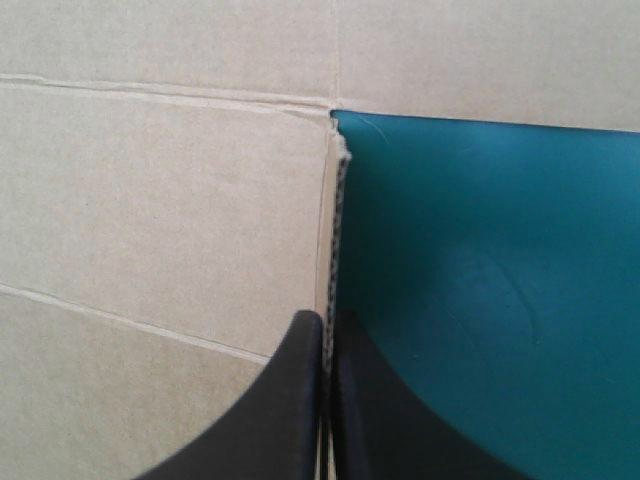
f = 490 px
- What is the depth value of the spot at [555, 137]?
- 14.1 centimetres or so.
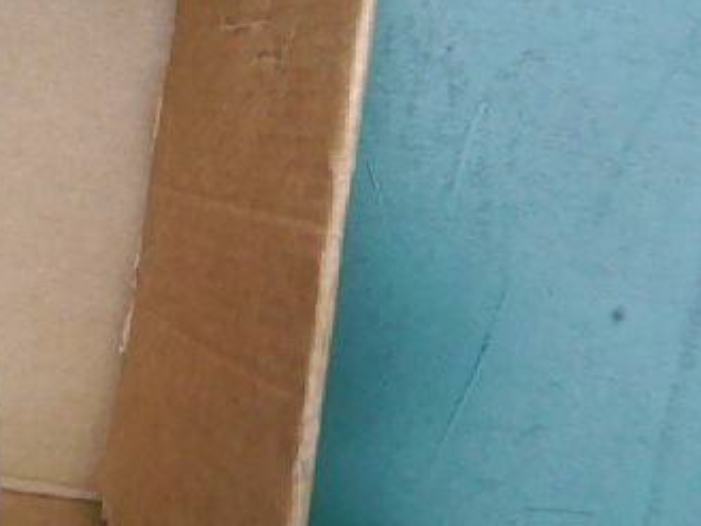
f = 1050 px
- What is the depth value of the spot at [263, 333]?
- 19.5 centimetres or so.
